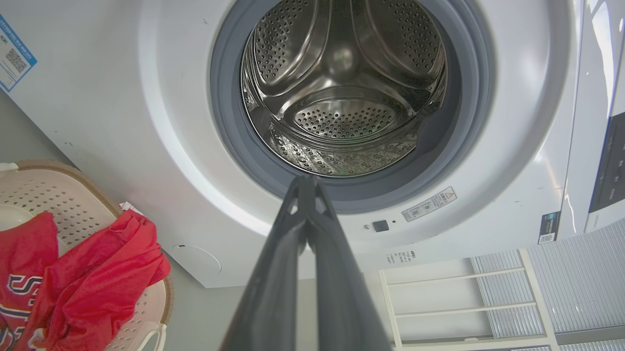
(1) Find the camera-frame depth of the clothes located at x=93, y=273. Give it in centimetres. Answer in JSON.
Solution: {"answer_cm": 32.8}
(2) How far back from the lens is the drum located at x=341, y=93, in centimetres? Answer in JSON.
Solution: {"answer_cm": 66.3}
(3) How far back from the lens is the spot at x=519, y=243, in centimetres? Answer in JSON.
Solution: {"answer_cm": 36.0}
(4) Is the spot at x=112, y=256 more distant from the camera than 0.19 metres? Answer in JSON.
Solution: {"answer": true}
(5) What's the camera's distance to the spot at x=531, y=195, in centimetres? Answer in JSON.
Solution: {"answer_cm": 31.2}
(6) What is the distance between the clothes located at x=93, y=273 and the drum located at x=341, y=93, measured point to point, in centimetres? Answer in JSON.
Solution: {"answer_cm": 62.6}
